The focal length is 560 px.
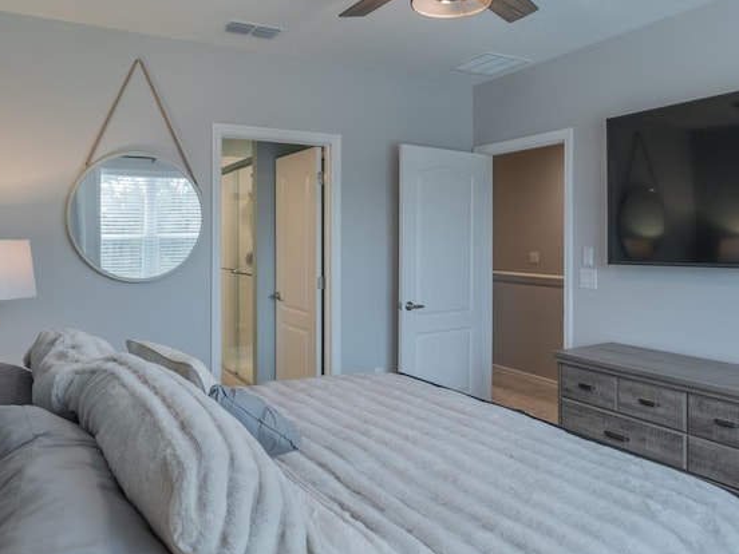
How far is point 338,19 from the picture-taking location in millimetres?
3060

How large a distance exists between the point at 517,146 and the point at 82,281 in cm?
302

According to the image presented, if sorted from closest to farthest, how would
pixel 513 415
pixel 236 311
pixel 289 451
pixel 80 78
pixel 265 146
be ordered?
pixel 289 451 → pixel 513 415 → pixel 80 78 → pixel 265 146 → pixel 236 311

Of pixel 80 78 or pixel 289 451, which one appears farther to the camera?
pixel 80 78

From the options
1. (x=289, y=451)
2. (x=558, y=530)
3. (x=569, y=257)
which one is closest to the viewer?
(x=558, y=530)

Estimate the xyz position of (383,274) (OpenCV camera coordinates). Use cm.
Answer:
(10, -2, 409)

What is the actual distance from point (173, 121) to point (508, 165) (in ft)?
11.9

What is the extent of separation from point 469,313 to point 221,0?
2687mm

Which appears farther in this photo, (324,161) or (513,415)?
(324,161)

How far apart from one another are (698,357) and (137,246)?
10.4 ft

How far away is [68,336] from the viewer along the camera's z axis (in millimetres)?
1993

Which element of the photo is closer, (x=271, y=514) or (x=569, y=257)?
(x=271, y=514)

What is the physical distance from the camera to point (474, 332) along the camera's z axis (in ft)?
14.2

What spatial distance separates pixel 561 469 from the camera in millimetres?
1506

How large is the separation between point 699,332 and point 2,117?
3.85 metres

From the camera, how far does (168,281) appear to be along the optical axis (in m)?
3.34

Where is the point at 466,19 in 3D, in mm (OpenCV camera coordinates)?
(526, -1401, 3041)

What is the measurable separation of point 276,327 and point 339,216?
1285mm

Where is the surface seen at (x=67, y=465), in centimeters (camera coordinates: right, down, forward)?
(-57, 35, 104)

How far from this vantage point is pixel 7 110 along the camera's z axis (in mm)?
2911

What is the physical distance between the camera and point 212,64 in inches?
135

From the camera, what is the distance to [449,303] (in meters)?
4.15

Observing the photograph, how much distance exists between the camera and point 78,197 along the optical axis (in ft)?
10.1
